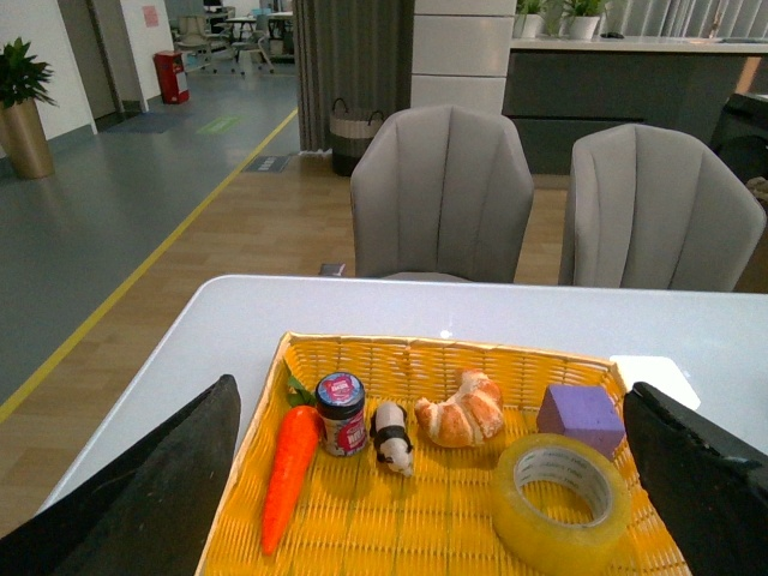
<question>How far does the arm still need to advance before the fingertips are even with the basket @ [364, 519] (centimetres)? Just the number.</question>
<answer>19.6</answer>
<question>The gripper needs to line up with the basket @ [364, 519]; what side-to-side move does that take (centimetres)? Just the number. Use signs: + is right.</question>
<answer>-2.6</answer>
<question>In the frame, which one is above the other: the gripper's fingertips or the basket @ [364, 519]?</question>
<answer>the gripper's fingertips</answer>
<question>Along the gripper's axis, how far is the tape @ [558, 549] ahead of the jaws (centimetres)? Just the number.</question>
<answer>14.4</answer>
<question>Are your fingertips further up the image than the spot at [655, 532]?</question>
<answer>yes</answer>
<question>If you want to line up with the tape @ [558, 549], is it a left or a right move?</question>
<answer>right</answer>
